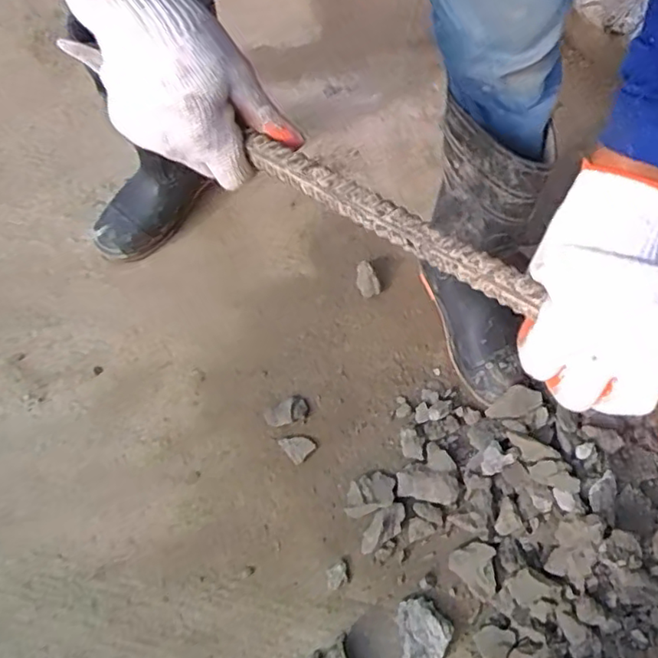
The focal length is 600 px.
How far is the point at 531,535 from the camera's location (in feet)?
2.67

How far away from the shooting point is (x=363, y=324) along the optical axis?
95.2 cm

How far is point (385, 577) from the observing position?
815 mm

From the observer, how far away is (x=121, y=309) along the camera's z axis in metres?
0.97

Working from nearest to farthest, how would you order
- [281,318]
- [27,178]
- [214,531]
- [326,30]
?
[214,531] → [281,318] → [27,178] → [326,30]

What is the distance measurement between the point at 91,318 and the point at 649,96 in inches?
33.89

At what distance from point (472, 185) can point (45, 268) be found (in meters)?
0.69

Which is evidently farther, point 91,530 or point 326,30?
point 326,30

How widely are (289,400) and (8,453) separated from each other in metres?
0.39

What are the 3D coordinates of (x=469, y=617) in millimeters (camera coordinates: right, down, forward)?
(185, 376, 789)

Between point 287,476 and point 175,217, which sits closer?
point 287,476

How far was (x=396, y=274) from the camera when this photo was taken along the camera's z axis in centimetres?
97.3

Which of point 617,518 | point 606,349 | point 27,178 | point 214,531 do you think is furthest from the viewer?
point 27,178

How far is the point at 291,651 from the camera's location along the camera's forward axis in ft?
2.59

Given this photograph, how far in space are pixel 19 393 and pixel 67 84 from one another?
1.905ft

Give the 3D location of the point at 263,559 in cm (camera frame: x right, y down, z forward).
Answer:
(-8.4, 30.6, 83.5)

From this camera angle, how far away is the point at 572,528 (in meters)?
0.75

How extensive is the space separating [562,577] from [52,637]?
2.101 feet

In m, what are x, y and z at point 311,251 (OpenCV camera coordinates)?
(-0.026, -0.128, 0.999)

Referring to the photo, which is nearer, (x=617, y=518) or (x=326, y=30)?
(x=617, y=518)

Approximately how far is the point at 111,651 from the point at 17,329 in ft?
1.56

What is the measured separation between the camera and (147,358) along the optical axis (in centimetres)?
95.1

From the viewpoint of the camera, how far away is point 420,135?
1088mm
